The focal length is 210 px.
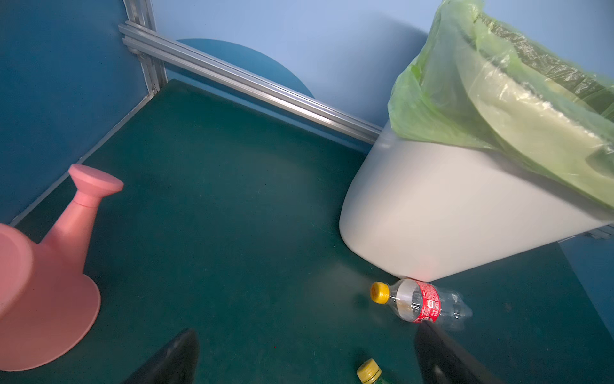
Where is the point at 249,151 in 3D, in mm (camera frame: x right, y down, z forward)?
(-109, -105, 437)

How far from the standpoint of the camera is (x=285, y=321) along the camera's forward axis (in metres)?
0.302

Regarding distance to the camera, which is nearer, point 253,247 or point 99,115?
point 253,247

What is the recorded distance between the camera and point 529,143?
14.7 centimetres

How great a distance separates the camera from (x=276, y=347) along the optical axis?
0.284 metres

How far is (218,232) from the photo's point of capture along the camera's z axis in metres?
0.336

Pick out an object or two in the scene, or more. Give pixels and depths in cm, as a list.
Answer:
- white bin [432,216]: 25.0 cm
- pink watering can [50,282]: 18.5 cm
- red-label bottle [421,304]: 31.7 cm

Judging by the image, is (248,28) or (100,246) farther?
(248,28)

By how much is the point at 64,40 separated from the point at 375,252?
54.2 centimetres

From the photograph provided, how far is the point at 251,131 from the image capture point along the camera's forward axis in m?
0.468

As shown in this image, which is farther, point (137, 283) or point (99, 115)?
point (99, 115)

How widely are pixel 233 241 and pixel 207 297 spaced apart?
0.263 feet

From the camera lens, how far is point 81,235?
216mm

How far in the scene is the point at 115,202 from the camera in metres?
0.314

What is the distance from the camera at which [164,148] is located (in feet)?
1.255

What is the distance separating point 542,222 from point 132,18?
25.65 inches

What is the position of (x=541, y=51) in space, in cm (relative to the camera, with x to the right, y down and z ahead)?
(30.4, -18.6, 27.5)

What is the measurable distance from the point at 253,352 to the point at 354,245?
207 millimetres
